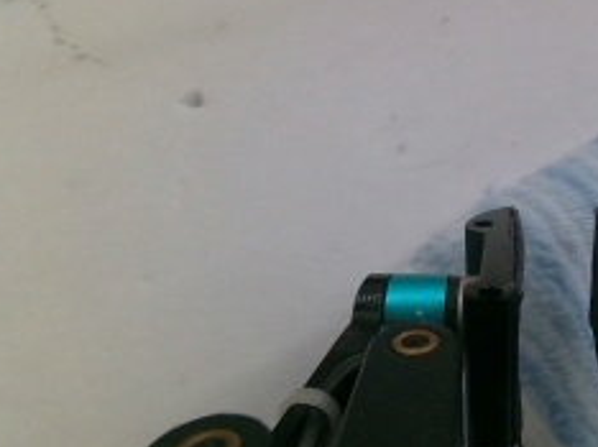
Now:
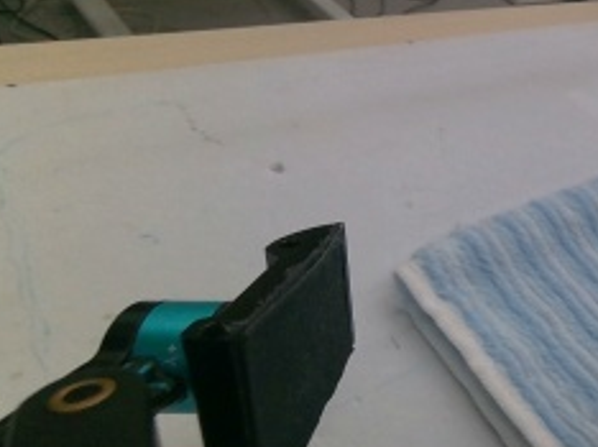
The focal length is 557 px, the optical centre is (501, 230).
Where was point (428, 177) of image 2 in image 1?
[434, 101]
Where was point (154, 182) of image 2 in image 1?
out of view
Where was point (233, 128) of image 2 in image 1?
[126, 34]
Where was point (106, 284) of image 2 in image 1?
out of view
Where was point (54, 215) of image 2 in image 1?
out of view
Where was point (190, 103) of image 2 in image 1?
out of view
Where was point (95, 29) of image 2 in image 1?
out of view
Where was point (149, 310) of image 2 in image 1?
on the gripper
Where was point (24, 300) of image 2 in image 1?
out of view
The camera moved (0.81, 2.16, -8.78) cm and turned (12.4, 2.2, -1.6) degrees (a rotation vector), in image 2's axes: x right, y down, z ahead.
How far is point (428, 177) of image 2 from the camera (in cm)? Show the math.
In image 1: (434, 101)
Lens distortion: small
With the camera's turn undone = (434, 101) rotated by (-12.4, -2.2, 1.6) degrees = (416, 221)
Parallax in y = 221 - 177 = 44 px
Pixels from centre = 221 - 230 = -9 px
Depth = (focal length * move down - pixels from centre * move ahead) / parallax = (557 * 2.16 - (-9) * (-8.78)) / 44 = (1203.12 - 79.02) / 44 = 1124.1 / 44 = 25.5 cm
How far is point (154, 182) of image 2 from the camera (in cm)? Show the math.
In image 1: out of view, so can't triangulate
Estimated depth ≈ 21.7 cm
